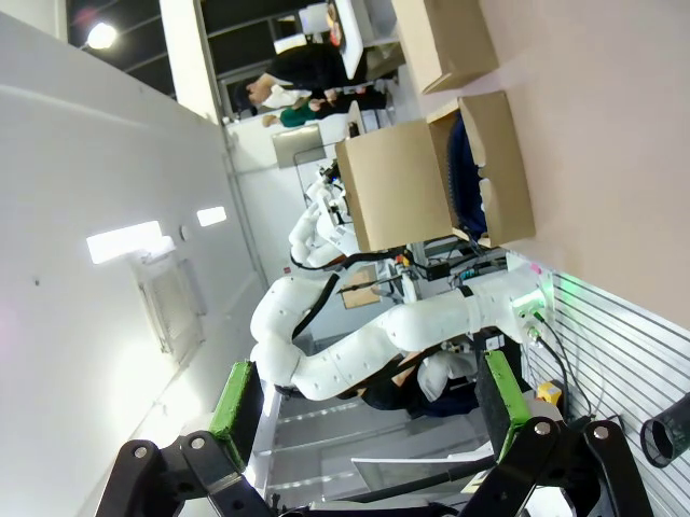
The estimated depth of the box at (x=499, y=161) from the camera is 1.8 feet.
The distance from the camera to pixel (x=307, y=459) comes out to 12.2 feet.
The depth offset of pixel (x=482, y=257) relative to pixel (x=18, y=142) is 3.7 feet.
Measured from the camera, pixel (x=306, y=148) is 19.5 feet away.
